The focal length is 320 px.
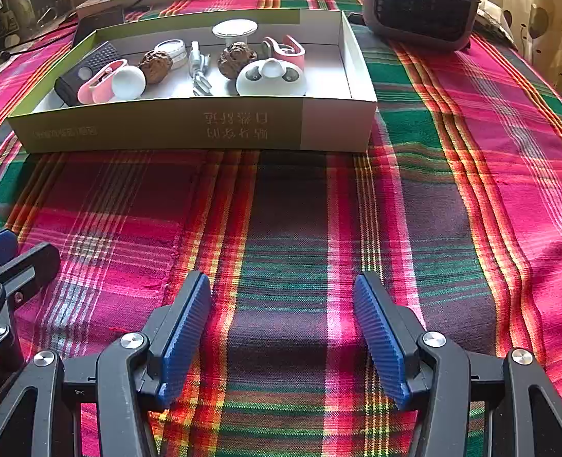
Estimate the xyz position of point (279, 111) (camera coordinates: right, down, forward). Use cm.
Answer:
(0.0, -5.7, 14.8)

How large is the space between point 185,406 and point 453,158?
19.0 centimetres

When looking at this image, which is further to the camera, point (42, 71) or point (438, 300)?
point (42, 71)

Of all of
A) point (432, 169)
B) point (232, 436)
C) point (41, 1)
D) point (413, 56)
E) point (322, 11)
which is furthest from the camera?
point (41, 1)

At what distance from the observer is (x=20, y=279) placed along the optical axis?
0.326 feet

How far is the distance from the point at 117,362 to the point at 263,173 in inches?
4.66

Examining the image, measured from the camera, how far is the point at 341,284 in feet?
0.42

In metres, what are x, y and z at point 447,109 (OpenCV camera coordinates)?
(0.121, -0.083, 0.194)

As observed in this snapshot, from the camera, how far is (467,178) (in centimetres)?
16.0

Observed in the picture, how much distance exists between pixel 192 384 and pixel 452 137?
0.20 metres

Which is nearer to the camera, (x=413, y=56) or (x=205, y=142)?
(x=205, y=142)

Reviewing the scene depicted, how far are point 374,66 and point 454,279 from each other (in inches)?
7.48

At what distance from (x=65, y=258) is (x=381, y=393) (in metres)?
0.16

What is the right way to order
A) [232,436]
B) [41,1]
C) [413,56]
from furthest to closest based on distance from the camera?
[41,1] → [413,56] → [232,436]

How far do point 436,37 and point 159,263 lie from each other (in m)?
0.30

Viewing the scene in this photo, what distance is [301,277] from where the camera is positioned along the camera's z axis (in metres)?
0.13

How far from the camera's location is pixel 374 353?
9.3 centimetres

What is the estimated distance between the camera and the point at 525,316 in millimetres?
112

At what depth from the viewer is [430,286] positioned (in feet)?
0.41

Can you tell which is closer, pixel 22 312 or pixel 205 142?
pixel 22 312

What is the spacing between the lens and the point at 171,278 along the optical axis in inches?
5.12

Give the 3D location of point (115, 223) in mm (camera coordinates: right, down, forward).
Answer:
(-84, -1, 146)

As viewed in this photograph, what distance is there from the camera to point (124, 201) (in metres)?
0.15
